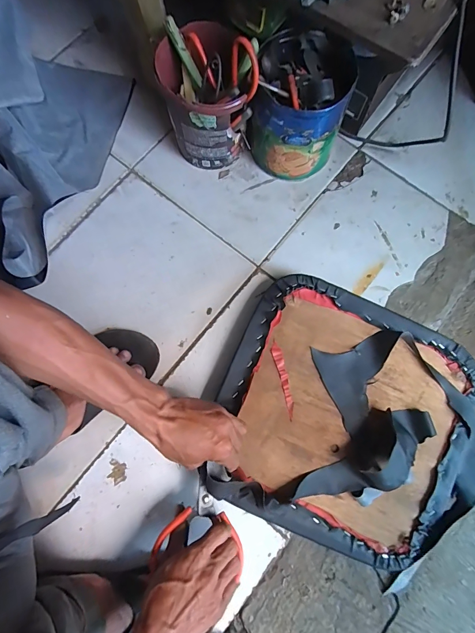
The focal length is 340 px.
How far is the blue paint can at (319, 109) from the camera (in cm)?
56.2
